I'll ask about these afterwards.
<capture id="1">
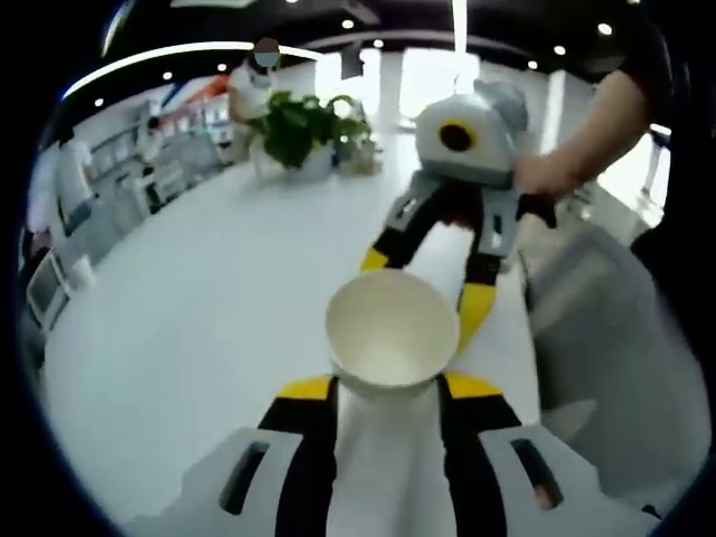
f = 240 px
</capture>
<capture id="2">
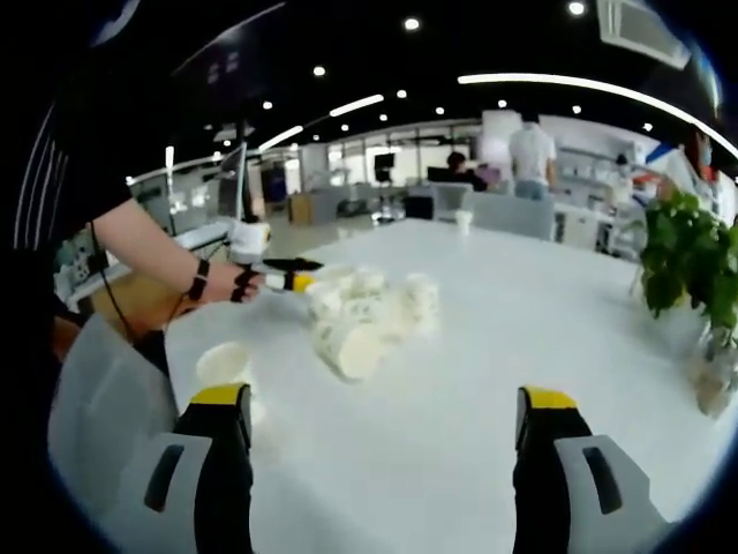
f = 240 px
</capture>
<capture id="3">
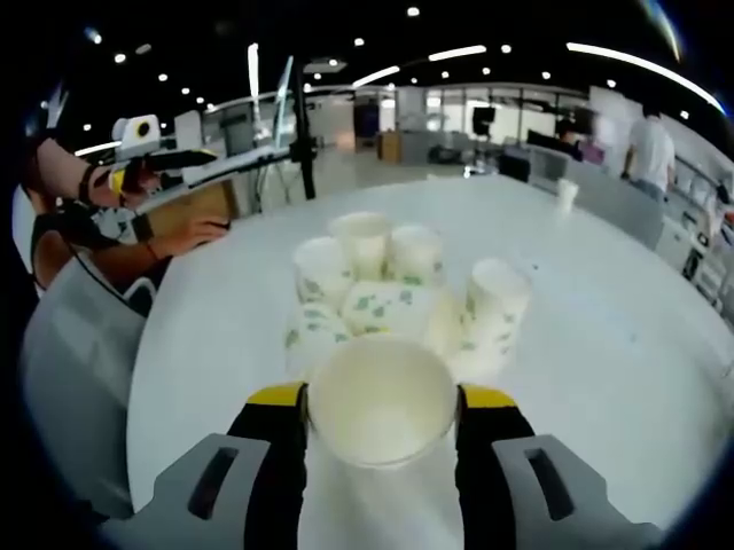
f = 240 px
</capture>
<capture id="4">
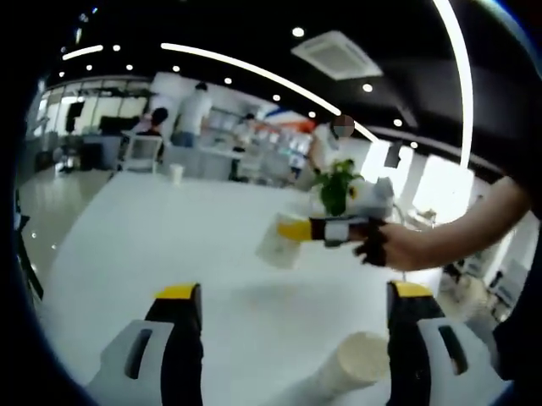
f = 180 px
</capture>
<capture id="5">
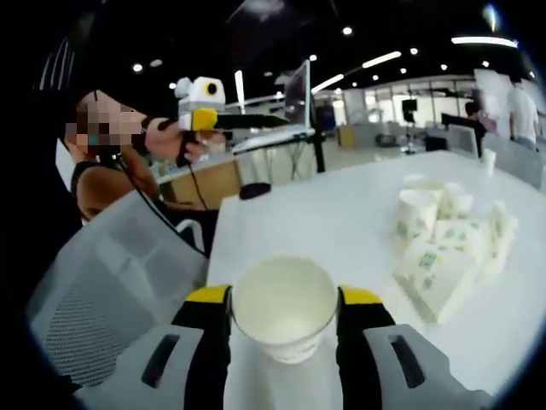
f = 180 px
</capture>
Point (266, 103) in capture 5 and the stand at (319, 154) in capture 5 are 5566 millimeters apart.
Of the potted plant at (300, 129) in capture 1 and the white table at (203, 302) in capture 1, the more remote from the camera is the potted plant.
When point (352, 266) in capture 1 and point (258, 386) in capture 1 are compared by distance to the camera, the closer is point (258, 386) in capture 1.
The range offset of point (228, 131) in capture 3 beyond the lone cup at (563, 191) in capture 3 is 3642 millimeters.
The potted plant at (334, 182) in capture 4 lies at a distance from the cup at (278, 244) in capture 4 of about 588 millimeters.
